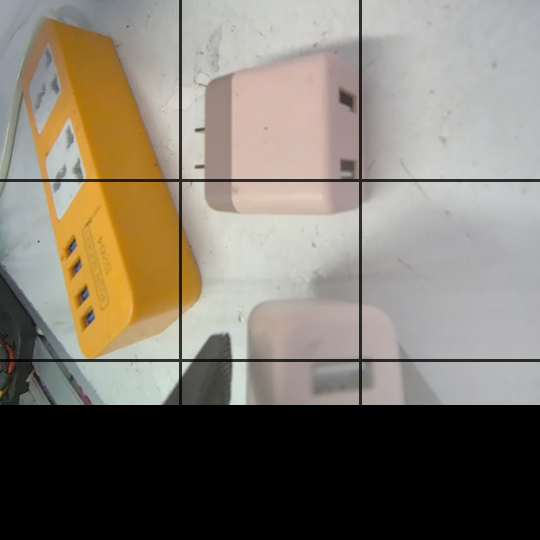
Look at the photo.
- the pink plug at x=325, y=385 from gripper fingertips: 32 mm.
